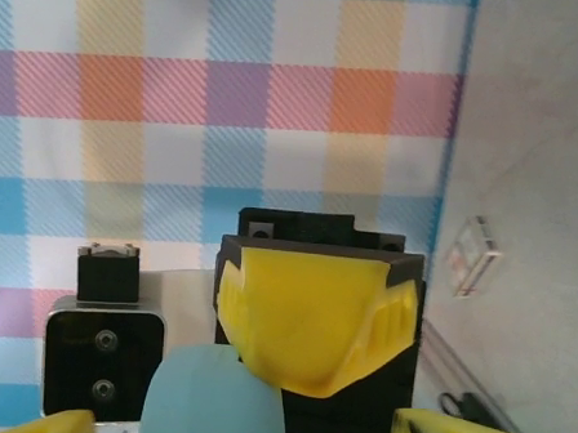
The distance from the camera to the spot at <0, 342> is 76.6 centimetres.
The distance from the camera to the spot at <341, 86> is 72.6 centimetres.
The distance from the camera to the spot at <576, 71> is 48.1 centimetres.
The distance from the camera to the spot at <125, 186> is 72.3 centimetres.
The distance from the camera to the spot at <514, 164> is 56.5 centimetres.
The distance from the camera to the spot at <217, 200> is 74.4 centimetres.
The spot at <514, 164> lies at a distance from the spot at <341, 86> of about 26.2 centimetres.
